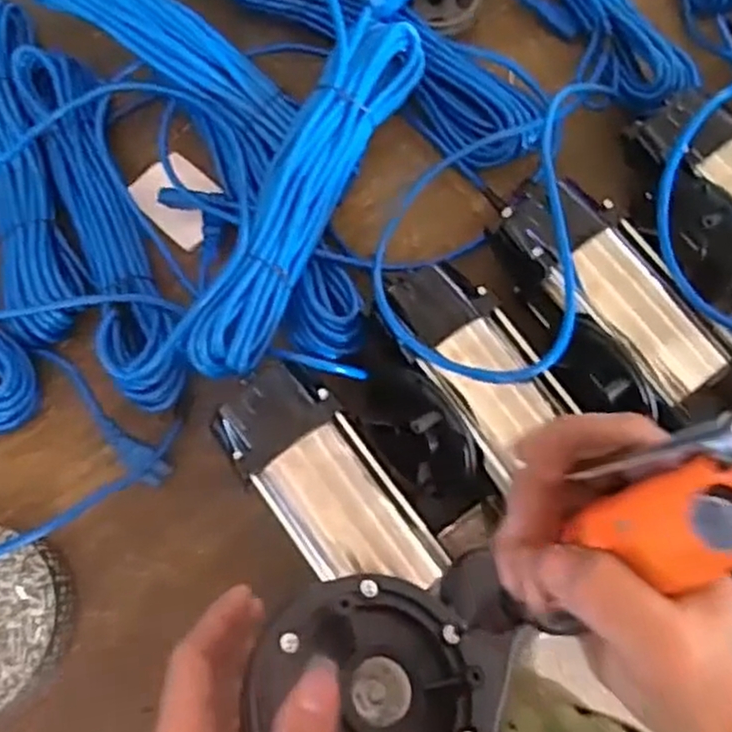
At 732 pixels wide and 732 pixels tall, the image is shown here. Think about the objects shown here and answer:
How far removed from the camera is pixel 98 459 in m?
0.652

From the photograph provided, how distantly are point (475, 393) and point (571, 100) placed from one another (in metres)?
0.274

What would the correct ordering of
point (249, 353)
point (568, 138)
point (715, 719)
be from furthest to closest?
point (568, 138), point (249, 353), point (715, 719)

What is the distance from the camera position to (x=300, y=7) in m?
0.720

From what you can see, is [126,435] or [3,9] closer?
[126,435]

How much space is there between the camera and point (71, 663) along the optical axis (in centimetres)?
62.5

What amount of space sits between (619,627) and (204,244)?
20.42 inches

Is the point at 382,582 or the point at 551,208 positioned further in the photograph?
the point at 551,208

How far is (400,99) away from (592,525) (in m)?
0.497

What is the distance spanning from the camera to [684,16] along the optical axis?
0.748 m

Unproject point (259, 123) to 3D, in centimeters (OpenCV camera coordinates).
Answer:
(-9.1, -20.7, 65.6)

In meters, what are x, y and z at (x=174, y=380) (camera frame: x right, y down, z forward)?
(-0.151, 0.010, 0.628)

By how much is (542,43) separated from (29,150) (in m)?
0.490

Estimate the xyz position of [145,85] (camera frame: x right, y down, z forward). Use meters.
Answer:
(-0.195, -0.248, 0.679)

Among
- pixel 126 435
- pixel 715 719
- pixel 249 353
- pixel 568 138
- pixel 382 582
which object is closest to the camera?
pixel 715 719

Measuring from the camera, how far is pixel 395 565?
1.812 ft

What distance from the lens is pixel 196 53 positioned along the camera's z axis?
658 mm

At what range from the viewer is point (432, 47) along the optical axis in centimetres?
69.4

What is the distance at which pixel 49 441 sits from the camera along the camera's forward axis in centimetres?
66.2

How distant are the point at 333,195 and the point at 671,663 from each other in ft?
1.499

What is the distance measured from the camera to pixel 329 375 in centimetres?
62.9

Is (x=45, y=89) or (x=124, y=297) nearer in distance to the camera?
(x=124, y=297)

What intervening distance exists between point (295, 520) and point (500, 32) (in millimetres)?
513
